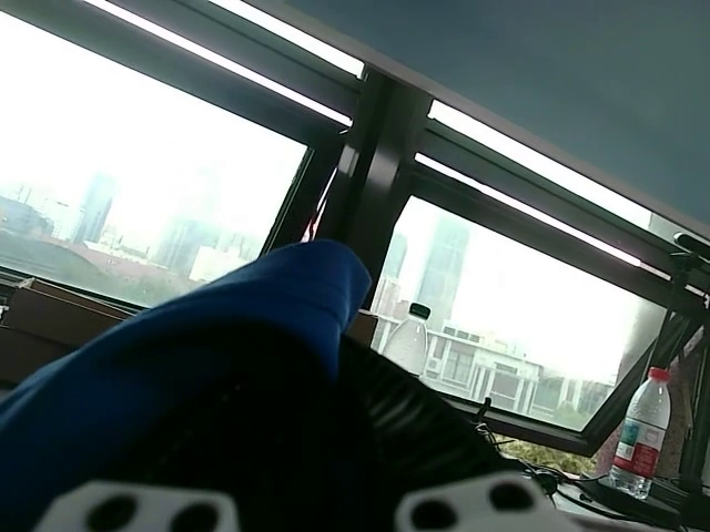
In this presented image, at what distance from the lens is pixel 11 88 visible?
2.783 ft

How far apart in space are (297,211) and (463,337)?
1.750 feet

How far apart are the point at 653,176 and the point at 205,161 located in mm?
758

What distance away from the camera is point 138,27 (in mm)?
813

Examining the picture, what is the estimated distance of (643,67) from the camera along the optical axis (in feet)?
1.606

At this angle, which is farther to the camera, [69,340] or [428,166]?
[428,166]

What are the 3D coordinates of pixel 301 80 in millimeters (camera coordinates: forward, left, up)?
(860, 113, 319)

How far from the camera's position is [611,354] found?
4.571 ft

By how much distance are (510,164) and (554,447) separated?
0.812 m

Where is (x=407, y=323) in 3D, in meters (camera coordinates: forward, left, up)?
(0.808, -0.065, -0.092)

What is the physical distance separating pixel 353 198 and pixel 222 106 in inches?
11.36

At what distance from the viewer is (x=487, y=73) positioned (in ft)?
1.653

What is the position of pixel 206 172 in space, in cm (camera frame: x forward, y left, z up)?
(97.3, 31.1, 18.3)

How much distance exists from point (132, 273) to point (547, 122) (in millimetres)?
790

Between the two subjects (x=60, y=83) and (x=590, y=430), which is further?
(x=590, y=430)

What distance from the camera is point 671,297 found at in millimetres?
1261

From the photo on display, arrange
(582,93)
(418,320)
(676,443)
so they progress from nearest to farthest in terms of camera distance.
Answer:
(582,93)
(418,320)
(676,443)

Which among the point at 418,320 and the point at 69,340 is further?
the point at 418,320

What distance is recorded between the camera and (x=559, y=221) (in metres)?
1.106

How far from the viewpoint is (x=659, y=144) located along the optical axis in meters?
0.552

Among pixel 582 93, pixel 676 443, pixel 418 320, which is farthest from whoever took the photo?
pixel 676 443

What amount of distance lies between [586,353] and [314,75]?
1.018 meters

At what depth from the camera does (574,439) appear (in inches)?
54.90
